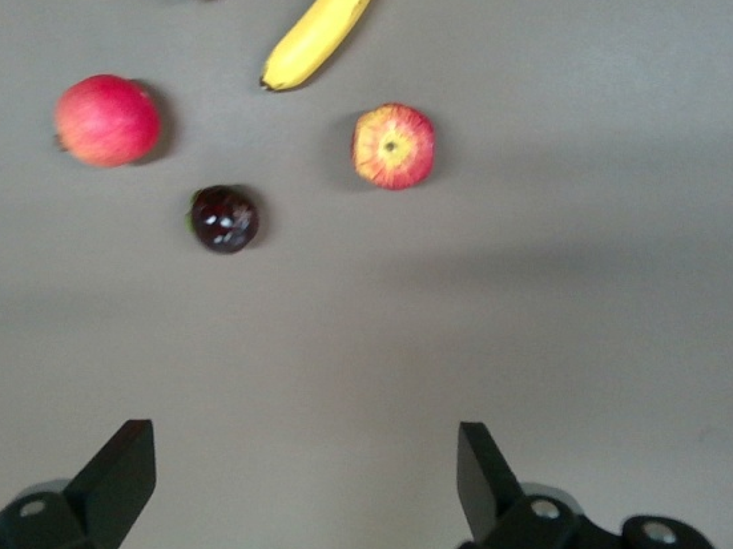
remaining fingertip advance to the pinkish-red round fruit @ x=108, y=118 - 10.2 inches
measured fingertip distance to the banana - 13.6 inches
the apple @ x=394, y=136 offset above or below gripper aim (wrist camera) - up 5.2 inches
hand-cam up/down offset from the gripper axis to the small dark fruit @ x=222, y=216 - up 2.8 inches
the pinkish-red round fruit @ x=108, y=118 left/right of gripper - left
the pinkish-red round fruit @ x=108, y=118 vertical displacement from gripper boresight, wrist camera - up 5.8 inches
the small dark fruit @ x=222, y=216 left-right relation to gripper - left
